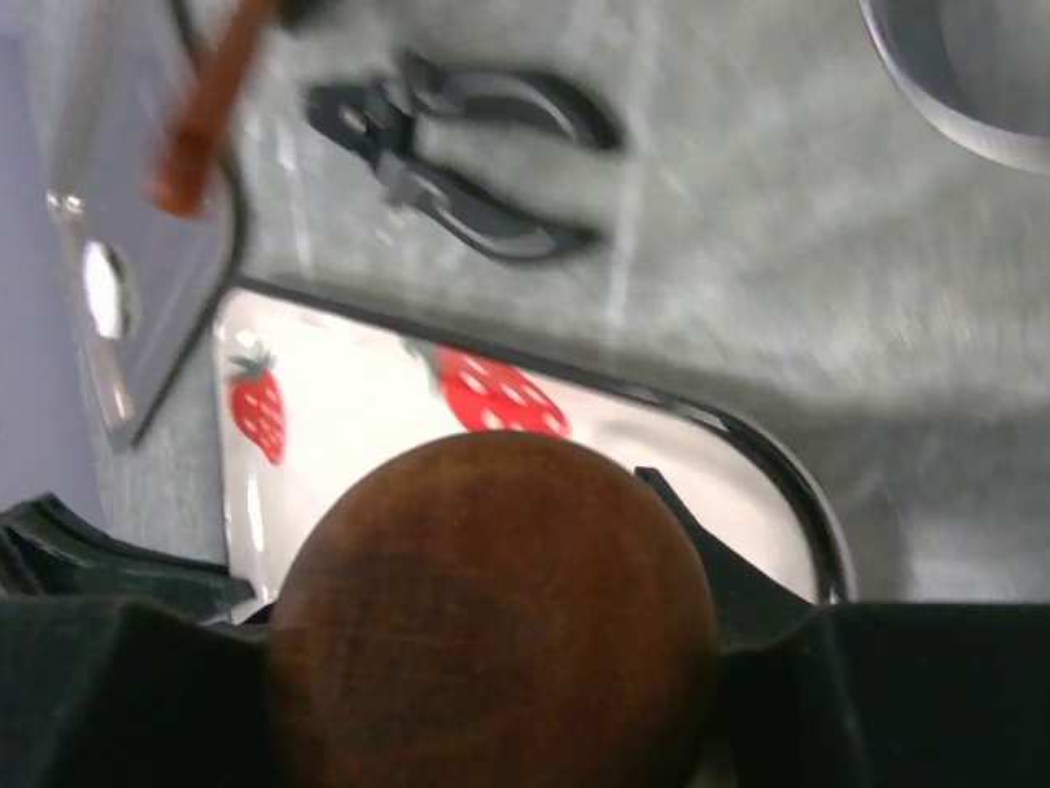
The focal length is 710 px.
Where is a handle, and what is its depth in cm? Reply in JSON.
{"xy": [511, 97], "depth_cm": 20.9}
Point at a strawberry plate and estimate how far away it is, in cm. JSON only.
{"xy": [351, 384], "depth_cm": 31.2}
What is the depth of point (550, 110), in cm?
19.9
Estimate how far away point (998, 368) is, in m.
0.140
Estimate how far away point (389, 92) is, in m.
0.253
